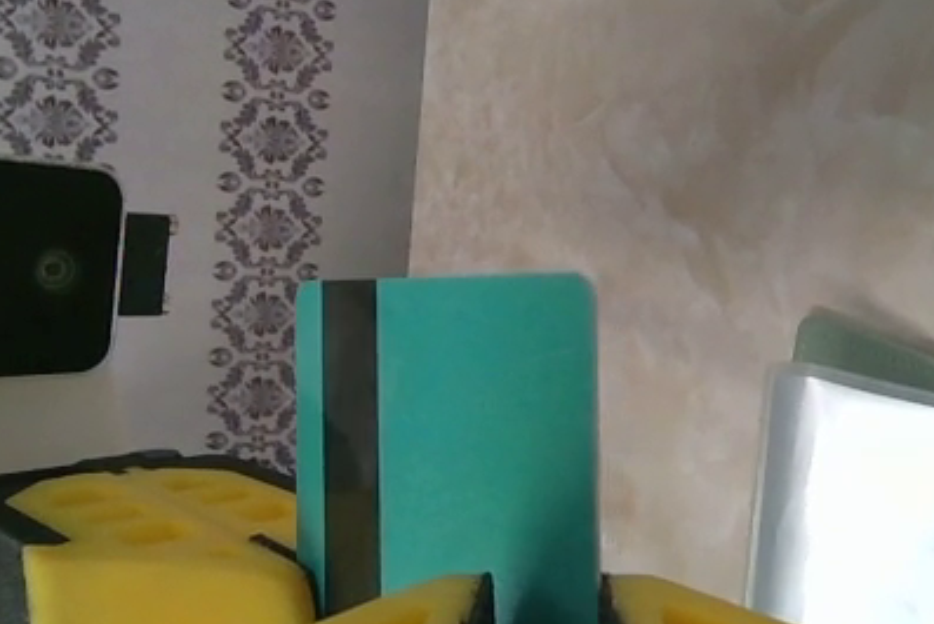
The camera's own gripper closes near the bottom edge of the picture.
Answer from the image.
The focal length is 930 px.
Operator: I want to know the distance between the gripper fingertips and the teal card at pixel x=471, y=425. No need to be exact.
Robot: 2cm
